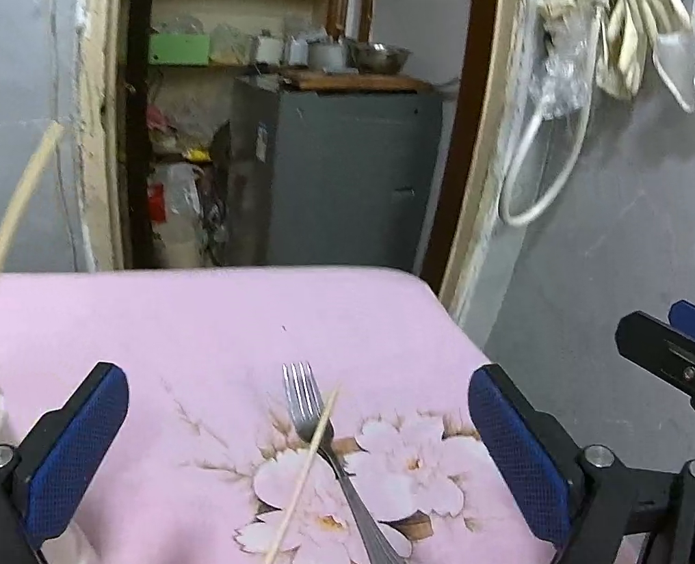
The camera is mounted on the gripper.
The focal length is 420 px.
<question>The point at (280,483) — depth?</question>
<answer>23.5 cm</answer>
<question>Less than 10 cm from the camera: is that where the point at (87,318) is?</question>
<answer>no</answer>
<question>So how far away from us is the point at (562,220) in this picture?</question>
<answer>76.8 cm</answer>
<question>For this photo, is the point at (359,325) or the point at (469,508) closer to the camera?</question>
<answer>the point at (469,508)</answer>
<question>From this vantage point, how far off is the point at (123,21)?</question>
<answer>50.3 cm</answer>
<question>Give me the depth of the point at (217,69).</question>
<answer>156.3 cm</answer>
